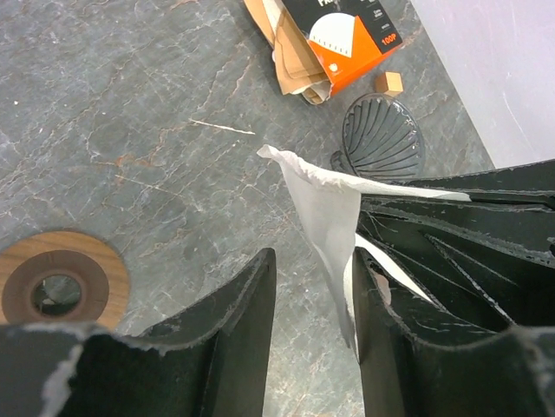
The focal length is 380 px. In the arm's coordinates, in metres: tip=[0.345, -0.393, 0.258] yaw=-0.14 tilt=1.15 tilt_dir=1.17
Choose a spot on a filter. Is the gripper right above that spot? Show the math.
Filter: pixel (333, 29)
Where the gripper would land: (189, 274)
Error right in the picture ≈ 0.124 m
Error up in the picture ≈ 0.263 m
Picture right, in the arm's axes = (cos(yaw), sin(yaw)) = (cos(-0.14), sin(-0.14)) = (0.990, -0.140)
Picture up, in the arm's axes = (-sin(yaw), cos(yaw)) = (0.140, 0.990)
Move = error right × picture right + error up × picture up = 0.124 × (0.990, -0.140) + 0.263 × (0.140, 0.990) = (0.160, 0.243) m
Goal = tip + move = (0.345, -0.393) + (0.160, 0.243) = (0.505, -0.150) m
Distance to move = √(0.160² + 0.243²) = 0.291 m
Lined up (within 0.02 m)? 0.291 ≥ 0.02, so no
